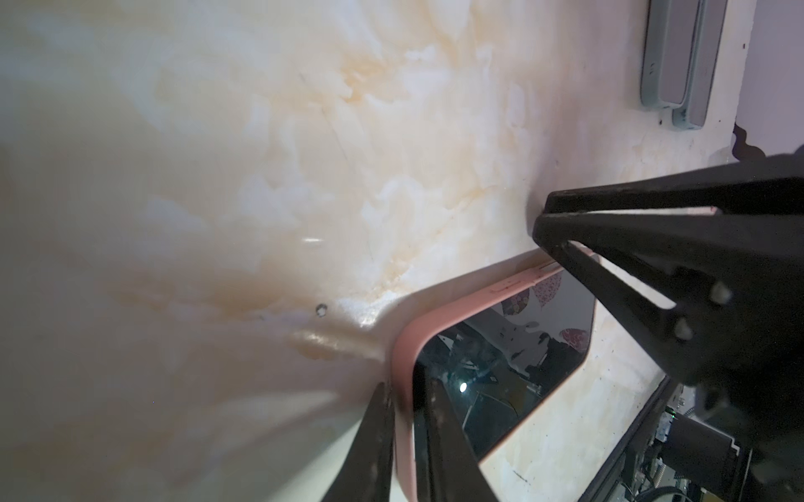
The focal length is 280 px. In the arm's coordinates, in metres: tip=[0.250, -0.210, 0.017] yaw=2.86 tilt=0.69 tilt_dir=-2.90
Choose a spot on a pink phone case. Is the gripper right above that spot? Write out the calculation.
Pink phone case: pixel (428, 325)
Spot straight below the gripper: (404, 401)
Gap right in the picture ~ 0.011 m
Gap up in the picture ~ 0.022 m
Picture right, in the arm's axes = (cos(yaw), sin(yaw)) = (cos(2.86), sin(2.86)) = (-0.961, 0.278)
Picture up, in the arm's axes = (-sin(yaw), cos(yaw)) = (-0.278, -0.961)
Move = gap right * picture right + gap up * picture up = 0.011 * (-0.961, 0.278) + 0.022 * (-0.278, -0.961) = (-0.017, -0.018) m
Target = tip + move = (0.250, -0.210) + (-0.017, -0.018) = (0.233, -0.228) m
Length of the move = sqrt((-0.017)**2 + (-0.018)**2) = 0.025 m
Lined up (within 0.02 m)? 0.025 >= 0.02, so no
